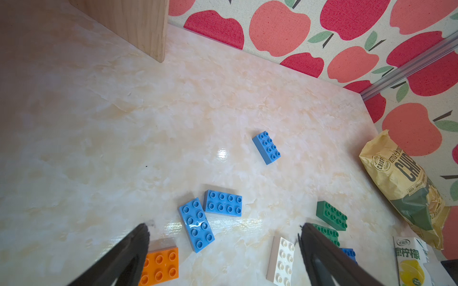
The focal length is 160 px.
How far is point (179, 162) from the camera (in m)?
0.284
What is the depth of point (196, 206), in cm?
24.4
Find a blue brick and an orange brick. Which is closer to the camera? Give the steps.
Blue brick: at (201, 235), depth ~ 23.5 cm
Orange brick: at (161, 261), depth ~ 20.5 cm
Comparison: 20.5 < 23.5
Closer to the camera: orange brick
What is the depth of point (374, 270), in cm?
35.6
